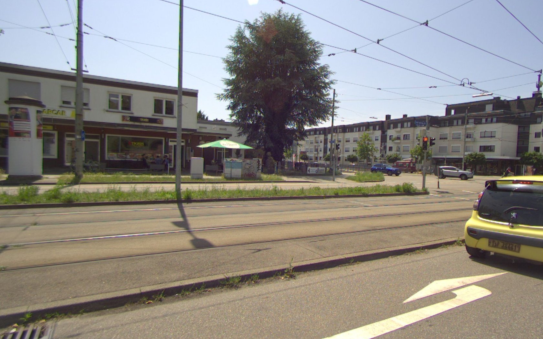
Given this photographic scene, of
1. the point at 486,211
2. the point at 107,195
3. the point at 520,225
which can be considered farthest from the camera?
the point at 107,195

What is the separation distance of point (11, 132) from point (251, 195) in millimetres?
13765

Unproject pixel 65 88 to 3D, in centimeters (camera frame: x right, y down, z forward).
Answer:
(-1475, -563, 2372)

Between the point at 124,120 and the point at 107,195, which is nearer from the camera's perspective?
the point at 107,195

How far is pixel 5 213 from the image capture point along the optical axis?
7691 mm

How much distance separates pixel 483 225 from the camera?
5075mm

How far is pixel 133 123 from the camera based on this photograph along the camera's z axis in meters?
25.7

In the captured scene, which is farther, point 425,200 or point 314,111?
point 314,111

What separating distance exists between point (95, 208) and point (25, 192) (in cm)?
227

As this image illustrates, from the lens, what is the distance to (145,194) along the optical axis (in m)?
10.2

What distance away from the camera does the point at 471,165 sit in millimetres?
65190

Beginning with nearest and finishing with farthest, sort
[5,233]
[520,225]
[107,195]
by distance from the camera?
[520,225]
[5,233]
[107,195]

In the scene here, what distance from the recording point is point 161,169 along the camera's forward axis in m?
24.2

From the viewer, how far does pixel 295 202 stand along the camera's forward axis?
10976mm

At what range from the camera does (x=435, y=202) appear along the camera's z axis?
39.7ft

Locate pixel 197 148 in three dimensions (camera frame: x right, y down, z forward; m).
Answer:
(-7.13, -1.94, 31.50)

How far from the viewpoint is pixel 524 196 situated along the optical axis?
5.22 m

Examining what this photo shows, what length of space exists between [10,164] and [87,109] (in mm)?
8440

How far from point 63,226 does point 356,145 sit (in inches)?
3014

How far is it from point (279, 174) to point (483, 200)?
1991 cm

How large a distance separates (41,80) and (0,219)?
20182 millimetres

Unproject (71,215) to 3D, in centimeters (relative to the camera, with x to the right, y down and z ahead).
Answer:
(-467, 105, 769)

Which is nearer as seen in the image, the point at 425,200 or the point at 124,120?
the point at 425,200
